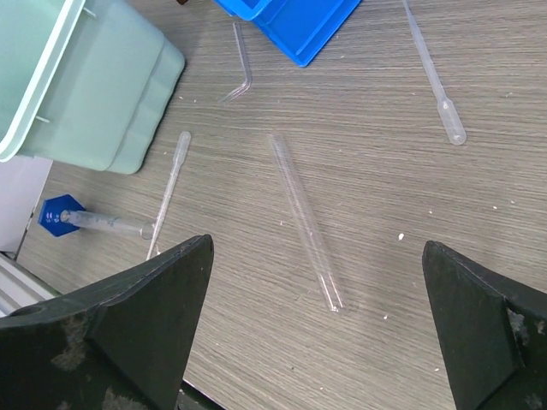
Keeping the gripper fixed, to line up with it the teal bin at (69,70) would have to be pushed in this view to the right.
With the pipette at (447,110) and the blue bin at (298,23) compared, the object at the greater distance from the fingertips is the blue bin.
